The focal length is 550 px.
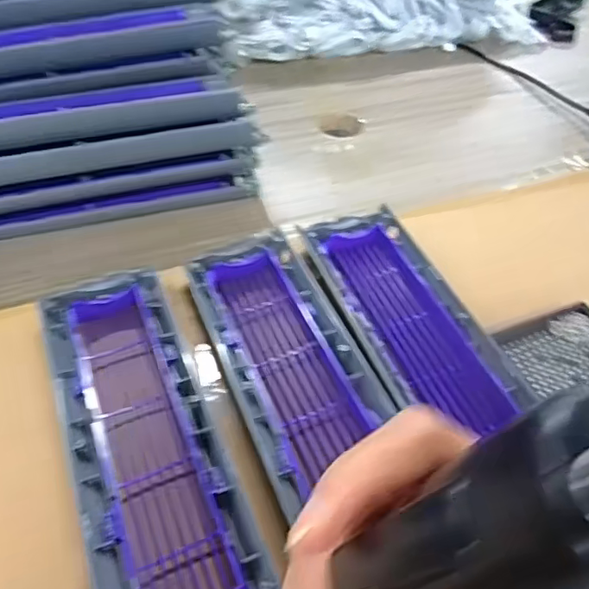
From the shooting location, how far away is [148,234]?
0.537 m

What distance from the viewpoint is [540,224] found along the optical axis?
1.787 feet

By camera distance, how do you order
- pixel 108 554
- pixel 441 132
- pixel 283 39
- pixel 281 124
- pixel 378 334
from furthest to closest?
pixel 441 132, pixel 283 39, pixel 281 124, pixel 378 334, pixel 108 554

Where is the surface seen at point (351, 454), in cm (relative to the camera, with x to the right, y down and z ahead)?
(1.5, 4.0, 13.9)

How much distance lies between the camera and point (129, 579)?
30.0 centimetres

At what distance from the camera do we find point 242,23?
692mm

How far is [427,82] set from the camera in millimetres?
784

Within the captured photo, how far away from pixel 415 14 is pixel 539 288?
45.2 centimetres

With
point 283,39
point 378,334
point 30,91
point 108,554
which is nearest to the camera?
point 108,554

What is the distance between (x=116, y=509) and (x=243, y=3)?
593 millimetres

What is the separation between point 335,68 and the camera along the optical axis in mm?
812

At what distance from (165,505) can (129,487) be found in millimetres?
25

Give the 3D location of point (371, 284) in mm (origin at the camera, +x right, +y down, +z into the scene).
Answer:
(61, -8, 431)

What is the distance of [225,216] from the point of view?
20.86 inches

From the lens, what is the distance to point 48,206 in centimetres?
50.4

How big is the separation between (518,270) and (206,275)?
307 mm

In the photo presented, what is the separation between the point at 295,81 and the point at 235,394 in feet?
1.983

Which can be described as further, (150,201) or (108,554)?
(150,201)

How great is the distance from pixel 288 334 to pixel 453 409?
12.6 cm

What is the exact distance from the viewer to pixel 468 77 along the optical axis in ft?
2.463

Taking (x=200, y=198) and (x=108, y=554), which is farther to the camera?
(x=200, y=198)

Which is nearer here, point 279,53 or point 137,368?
point 137,368

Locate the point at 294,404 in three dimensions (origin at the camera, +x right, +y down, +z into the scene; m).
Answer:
(0.001, 0.072, 0.367)
